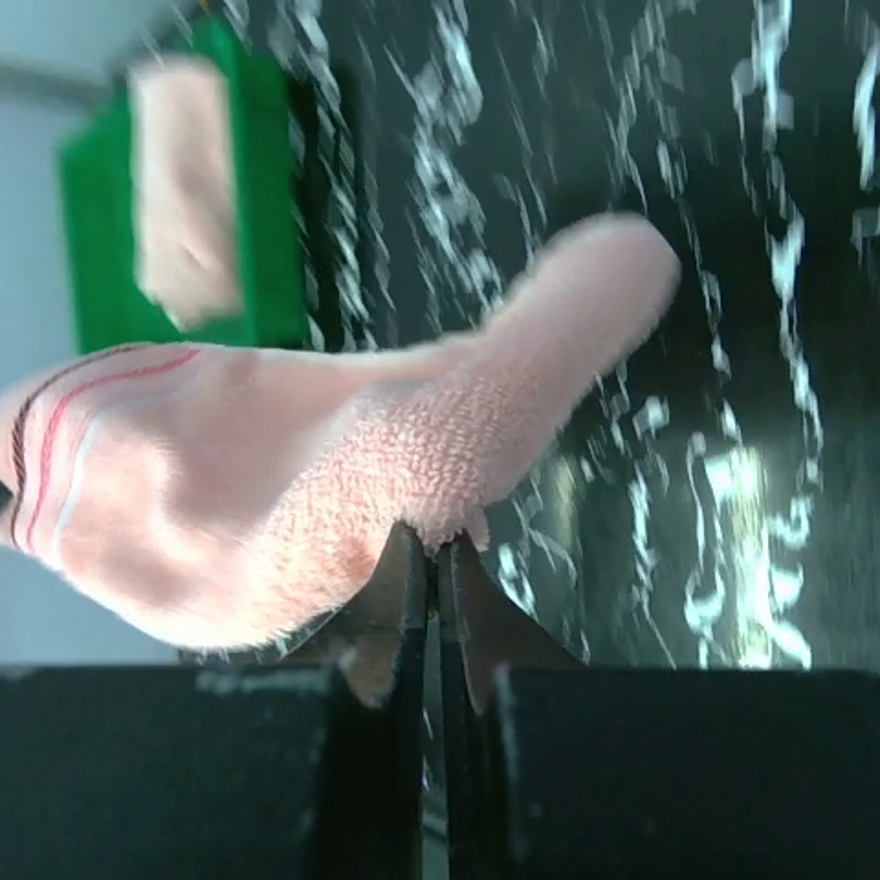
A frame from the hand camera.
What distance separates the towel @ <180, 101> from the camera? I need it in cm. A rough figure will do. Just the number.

54

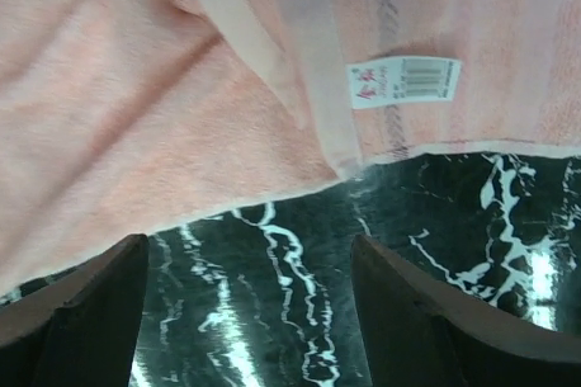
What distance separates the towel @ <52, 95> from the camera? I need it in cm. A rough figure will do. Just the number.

26

